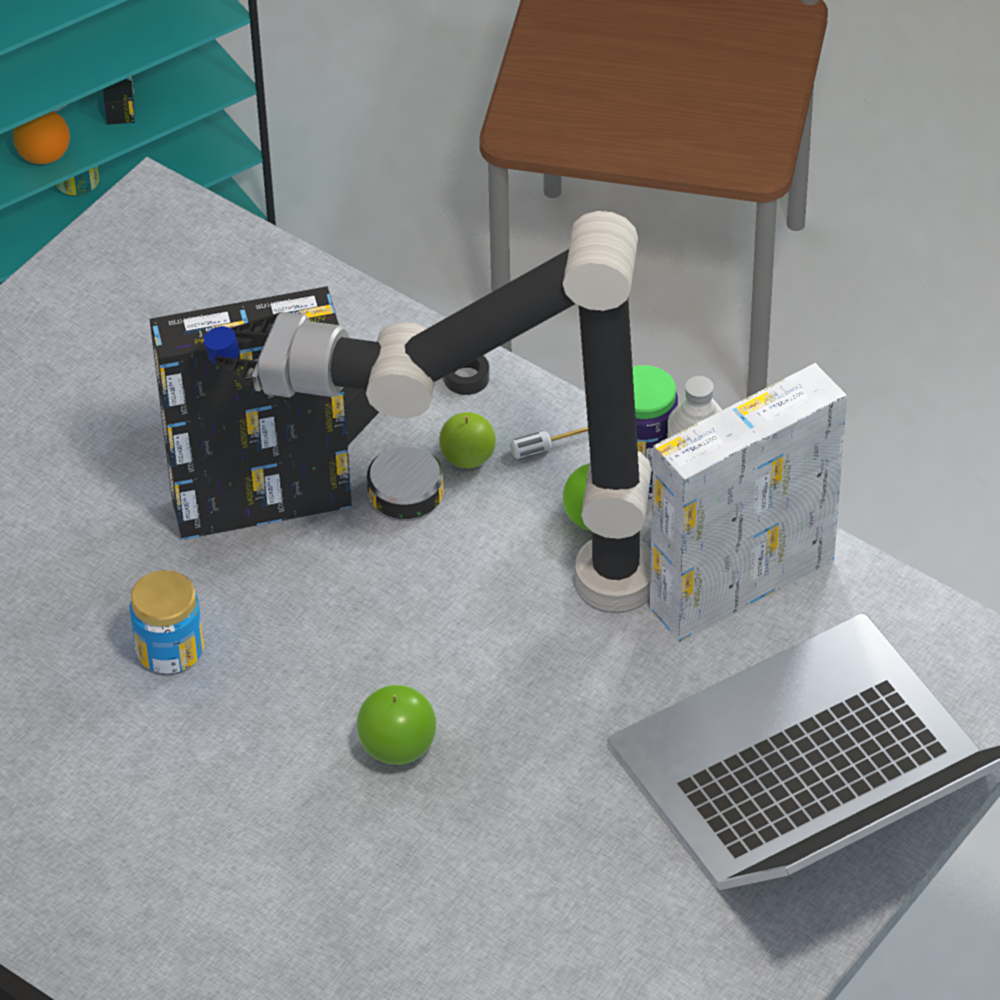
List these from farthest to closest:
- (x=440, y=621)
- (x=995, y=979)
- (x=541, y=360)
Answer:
(x=541, y=360) > (x=995, y=979) > (x=440, y=621)

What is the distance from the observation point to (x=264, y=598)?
411.5 centimetres

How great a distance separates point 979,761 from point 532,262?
208.8cm

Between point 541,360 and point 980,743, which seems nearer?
point 980,743

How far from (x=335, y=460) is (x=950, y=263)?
1.85 m

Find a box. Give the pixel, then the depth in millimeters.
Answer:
(242,431), 4062 millimeters

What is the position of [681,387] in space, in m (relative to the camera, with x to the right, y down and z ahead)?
(0.268, -0.166, 5.582)

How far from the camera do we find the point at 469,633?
407.9 cm

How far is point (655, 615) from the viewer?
408.9cm

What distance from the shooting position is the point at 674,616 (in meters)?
4.04

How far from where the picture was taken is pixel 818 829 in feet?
12.76

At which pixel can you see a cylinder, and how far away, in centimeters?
(221,343), 389.6 centimeters

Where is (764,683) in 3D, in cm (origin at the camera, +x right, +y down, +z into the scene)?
(28.0, 19.5, 401.3)

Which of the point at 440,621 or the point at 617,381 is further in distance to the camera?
the point at 440,621

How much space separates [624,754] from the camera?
3.95 metres

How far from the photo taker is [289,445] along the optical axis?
4096 millimetres

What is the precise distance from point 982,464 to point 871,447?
162 millimetres

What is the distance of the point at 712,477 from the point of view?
12.760ft

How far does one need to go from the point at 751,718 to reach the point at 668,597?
0.528 feet
